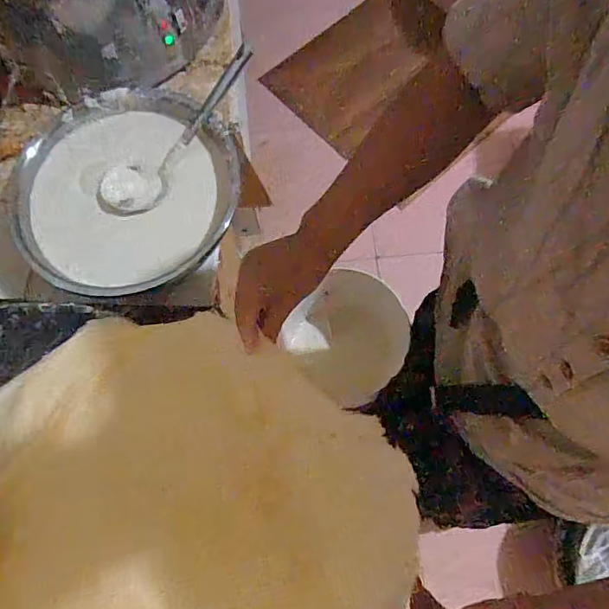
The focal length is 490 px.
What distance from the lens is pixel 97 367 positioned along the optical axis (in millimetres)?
586

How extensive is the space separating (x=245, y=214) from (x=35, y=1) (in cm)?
70.5

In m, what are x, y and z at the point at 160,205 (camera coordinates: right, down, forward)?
(-0.251, -0.172, 0.845)

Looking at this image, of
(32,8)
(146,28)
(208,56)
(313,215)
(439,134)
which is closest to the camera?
(439,134)

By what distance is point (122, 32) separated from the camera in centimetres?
87.0

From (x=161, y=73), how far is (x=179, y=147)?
0.776 ft

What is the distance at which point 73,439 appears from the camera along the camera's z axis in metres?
0.563

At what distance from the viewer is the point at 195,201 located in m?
0.865

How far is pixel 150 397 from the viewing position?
23.37 inches

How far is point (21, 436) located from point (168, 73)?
0.758 metres

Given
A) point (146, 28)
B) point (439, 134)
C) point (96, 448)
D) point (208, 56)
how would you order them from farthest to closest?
1. point (208, 56)
2. point (146, 28)
3. point (96, 448)
4. point (439, 134)

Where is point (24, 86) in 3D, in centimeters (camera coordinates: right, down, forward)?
(-53.7, -41.7, 93.1)

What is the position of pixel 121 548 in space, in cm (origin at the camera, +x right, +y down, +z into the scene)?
(-19.9, 26.5, 52.8)

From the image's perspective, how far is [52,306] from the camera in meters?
0.650

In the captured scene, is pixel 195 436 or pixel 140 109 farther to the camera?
pixel 140 109

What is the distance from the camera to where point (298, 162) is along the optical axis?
54.03 inches

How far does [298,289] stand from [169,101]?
542mm

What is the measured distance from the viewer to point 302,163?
1378mm

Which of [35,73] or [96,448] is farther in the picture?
[35,73]

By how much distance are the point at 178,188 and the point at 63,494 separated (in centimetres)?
51.4

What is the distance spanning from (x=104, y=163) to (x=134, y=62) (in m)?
0.239

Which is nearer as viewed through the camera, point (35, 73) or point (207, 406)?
point (207, 406)

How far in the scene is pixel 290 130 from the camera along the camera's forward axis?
1.483 m
